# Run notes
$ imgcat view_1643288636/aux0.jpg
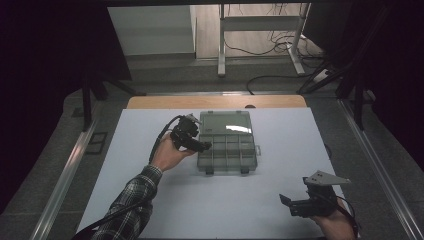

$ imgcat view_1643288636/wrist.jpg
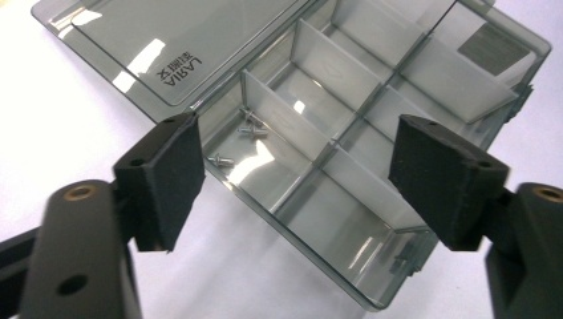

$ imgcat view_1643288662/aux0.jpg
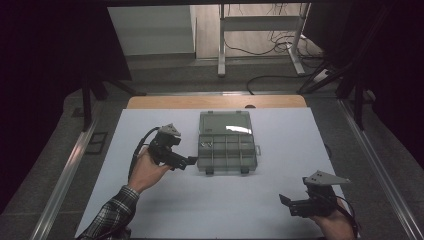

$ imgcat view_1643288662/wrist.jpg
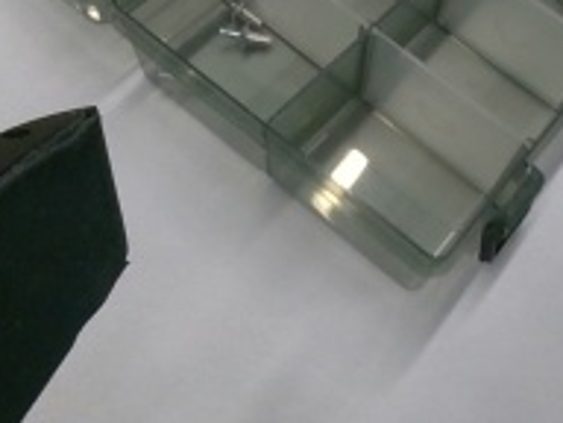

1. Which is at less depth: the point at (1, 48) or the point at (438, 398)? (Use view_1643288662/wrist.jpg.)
point at (438, 398)
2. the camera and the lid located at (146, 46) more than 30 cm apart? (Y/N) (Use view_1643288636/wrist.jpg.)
N
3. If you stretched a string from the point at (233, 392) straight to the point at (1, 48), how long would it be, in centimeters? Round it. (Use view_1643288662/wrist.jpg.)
15
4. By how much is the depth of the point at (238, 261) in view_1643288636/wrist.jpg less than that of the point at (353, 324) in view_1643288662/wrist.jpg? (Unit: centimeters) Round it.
4
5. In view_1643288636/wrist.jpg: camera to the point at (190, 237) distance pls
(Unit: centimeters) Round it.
17
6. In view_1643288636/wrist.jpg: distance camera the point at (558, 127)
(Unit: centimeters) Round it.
22
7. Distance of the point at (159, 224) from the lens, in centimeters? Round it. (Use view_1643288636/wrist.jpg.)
8
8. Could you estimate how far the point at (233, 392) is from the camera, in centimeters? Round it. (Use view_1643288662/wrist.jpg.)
20
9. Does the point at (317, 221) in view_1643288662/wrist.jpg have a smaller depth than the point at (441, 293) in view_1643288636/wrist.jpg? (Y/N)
N
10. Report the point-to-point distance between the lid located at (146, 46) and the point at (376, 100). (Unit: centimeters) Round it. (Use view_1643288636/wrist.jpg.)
16
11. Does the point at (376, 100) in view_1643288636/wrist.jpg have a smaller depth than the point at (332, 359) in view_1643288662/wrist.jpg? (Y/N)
Y
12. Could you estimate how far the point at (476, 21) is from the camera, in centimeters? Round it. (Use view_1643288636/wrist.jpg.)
20
